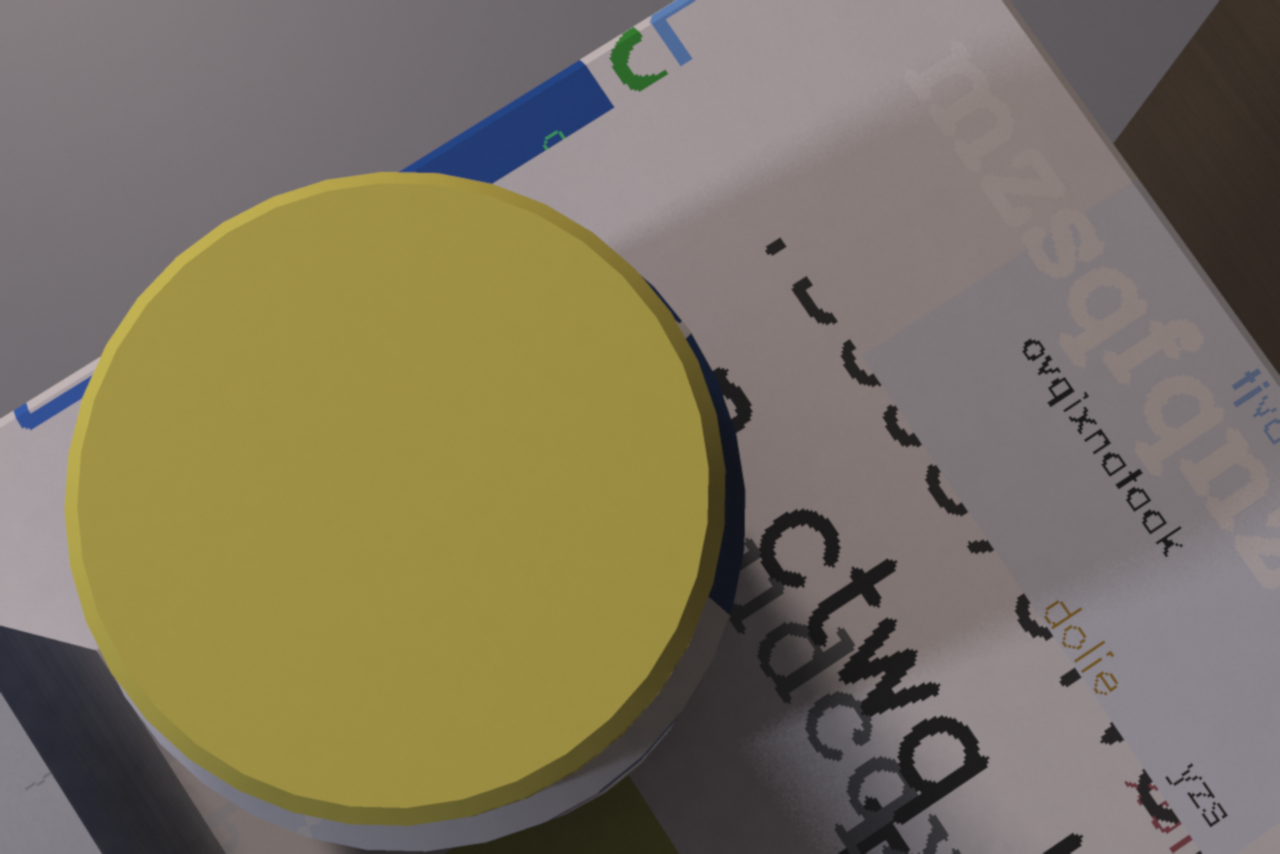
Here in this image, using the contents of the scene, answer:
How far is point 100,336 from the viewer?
104.4 cm

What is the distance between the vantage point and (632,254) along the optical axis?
357mm

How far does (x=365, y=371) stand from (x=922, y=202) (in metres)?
0.149

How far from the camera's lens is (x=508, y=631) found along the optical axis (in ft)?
0.766

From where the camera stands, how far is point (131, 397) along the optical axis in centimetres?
23.8

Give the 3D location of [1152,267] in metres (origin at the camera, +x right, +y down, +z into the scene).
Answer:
(0.088, -0.028, 0.357)

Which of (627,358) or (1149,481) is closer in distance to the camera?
(627,358)

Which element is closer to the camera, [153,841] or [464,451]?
[464,451]

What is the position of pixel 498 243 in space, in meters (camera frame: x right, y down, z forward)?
(-0.016, -0.021, 0.241)

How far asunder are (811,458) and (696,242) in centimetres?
4.2

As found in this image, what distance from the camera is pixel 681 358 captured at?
0.785 ft

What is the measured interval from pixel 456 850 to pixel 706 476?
127 millimetres

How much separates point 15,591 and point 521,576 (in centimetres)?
14.5

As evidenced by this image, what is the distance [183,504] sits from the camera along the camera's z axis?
23.6 centimetres

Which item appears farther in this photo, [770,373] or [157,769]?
[770,373]

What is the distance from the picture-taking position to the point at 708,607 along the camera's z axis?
0.251 meters

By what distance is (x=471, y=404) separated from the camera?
238 millimetres
